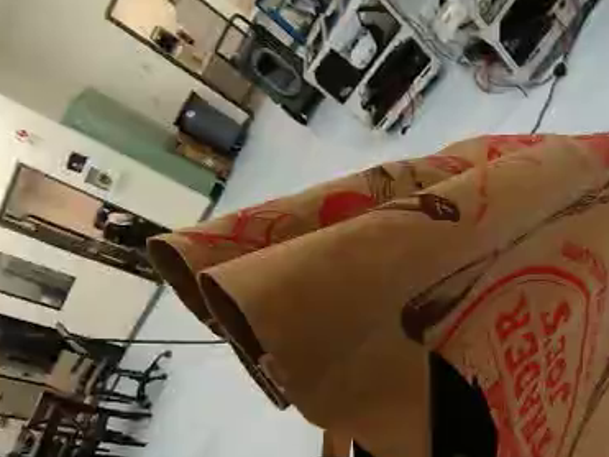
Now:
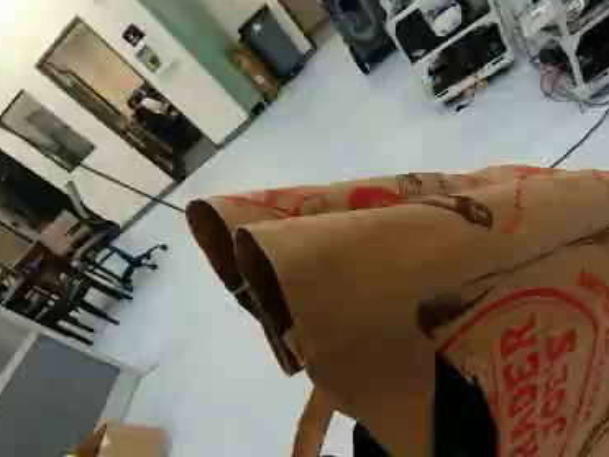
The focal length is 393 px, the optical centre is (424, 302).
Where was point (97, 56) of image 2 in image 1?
[50, 193]
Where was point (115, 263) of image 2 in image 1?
[126, 385]
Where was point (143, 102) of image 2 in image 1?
[109, 219]
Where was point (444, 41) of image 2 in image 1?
[366, 72]
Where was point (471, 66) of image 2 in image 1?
[402, 86]
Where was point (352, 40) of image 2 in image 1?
[281, 97]
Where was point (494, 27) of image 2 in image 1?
[411, 40]
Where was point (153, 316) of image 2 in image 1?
[175, 427]
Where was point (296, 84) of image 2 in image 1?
[244, 155]
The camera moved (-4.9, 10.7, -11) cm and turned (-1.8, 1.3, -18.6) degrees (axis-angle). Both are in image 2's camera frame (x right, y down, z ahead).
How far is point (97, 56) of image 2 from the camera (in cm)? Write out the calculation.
In image 1: (50, 193)
Lens distortion: small
With the camera's turn undone = (50, 193) rotated by (1.8, -1.3, 18.6) degrees = (86, 58)
Shift in x = 86 − 97 = -11 px
Pixels from centre = 86 − 424 = -338 px
Depth = (focal length × move right − pixels from centre × move ahead) / shift = (393 × (-4.9) − (-338) × (-11)) / (-11) = (-1925.7 − 3718) / (-11) = -5643.7 / (-11) = 513.1 cm
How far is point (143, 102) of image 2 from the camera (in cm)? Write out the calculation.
In image 1: (109, 219)
Lens distortion: small
With the camera's turn undone = (109, 219) rotated by (1.8, -1.3, 18.6) degrees = (137, 104)
Shift in x = 137 − 143 = -6 px, too small to triangulate
Depth by eye ≈ 575.1 cm
